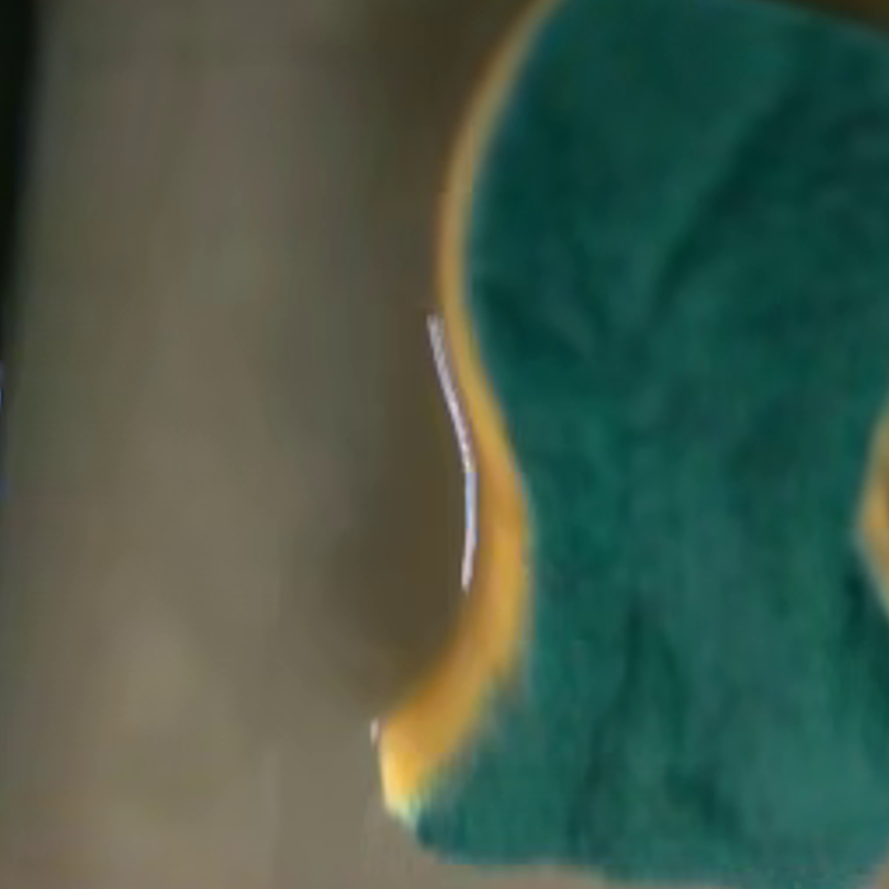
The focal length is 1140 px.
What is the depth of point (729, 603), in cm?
14.7
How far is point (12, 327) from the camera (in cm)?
16.1
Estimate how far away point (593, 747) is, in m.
0.154
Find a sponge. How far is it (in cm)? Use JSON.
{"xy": [747, 190], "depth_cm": 12.9}
